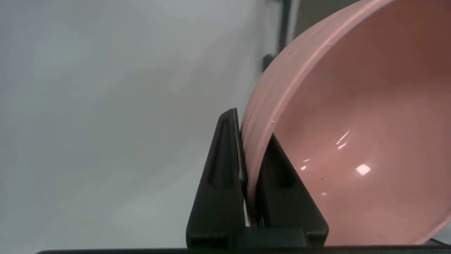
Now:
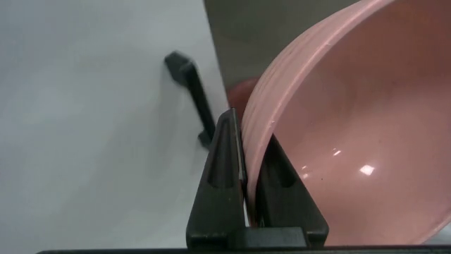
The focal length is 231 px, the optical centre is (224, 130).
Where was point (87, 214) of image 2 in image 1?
[185, 95]
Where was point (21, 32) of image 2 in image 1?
out of view
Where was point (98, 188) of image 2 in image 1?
[199, 74]
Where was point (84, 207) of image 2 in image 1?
[186, 87]
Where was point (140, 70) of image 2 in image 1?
out of view
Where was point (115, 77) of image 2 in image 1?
out of view
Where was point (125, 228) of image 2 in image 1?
[198, 123]
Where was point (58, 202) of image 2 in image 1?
[176, 73]
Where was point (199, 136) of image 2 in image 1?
hidden
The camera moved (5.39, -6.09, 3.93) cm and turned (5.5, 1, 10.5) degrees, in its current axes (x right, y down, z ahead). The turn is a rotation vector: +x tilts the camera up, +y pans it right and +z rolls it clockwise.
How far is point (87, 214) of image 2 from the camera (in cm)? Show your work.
In image 1: (185, 95)
Lens distortion: small
Without the rotation = (185, 95) rotated by (-5.5, -1, -10.5) degrees = (178, 125)
Shift in x = 178 - 87 = 91 px
Pixels from centre = 178 - 224 = -46 px
Depth = (focal length * move right - pixels from centre * move ahead) / shift = (231 * 5.39 - (-46) * 3.93) / 91 = (1245.09 - (-180.78)) / 91 = 1425.87 / 91 = 15.7 cm
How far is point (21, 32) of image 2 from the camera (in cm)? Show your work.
In image 1: out of view, so can't triangulate
Estimated depth ~ 8.8 cm
